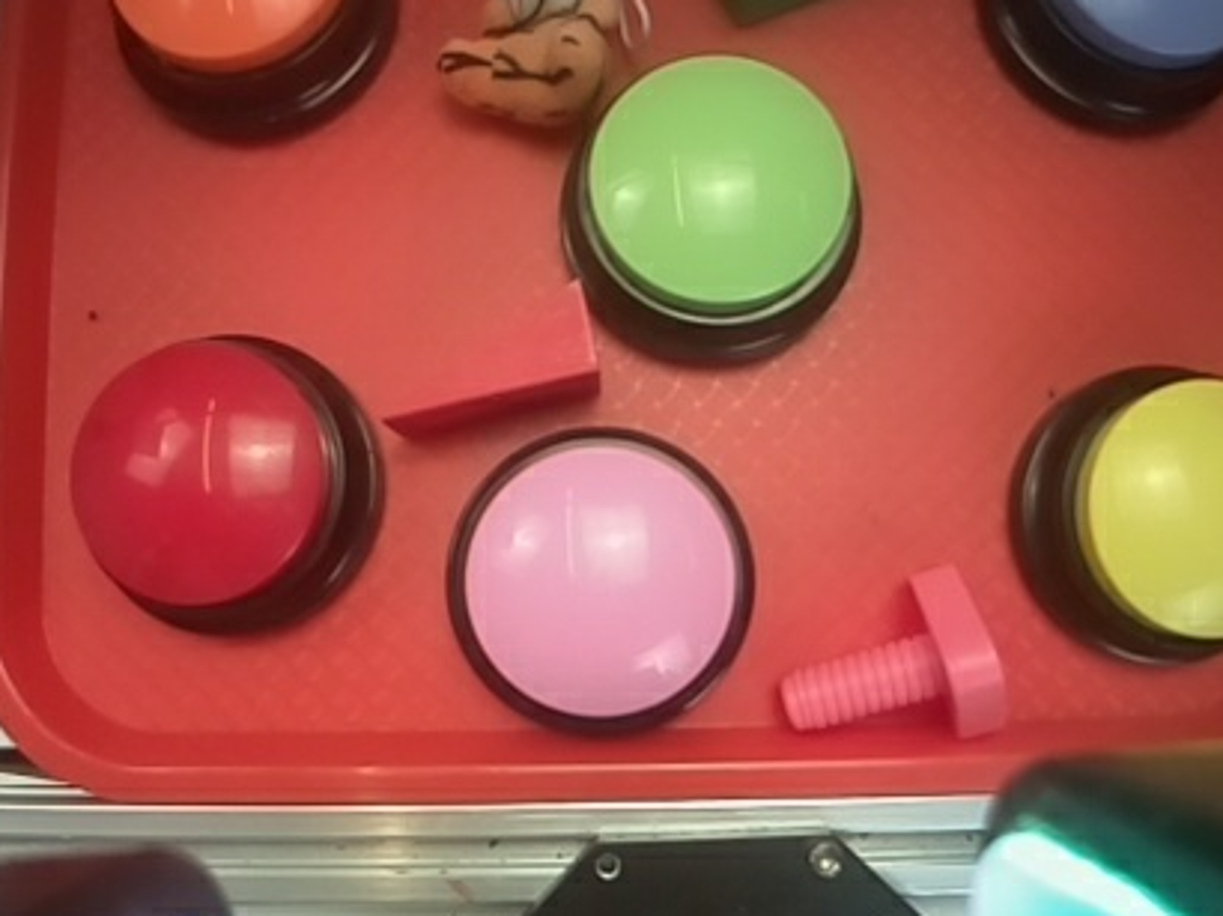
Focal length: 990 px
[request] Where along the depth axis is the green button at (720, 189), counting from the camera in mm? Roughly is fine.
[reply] Approximately 258 mm
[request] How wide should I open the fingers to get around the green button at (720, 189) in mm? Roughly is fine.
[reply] Approximately 71 mm
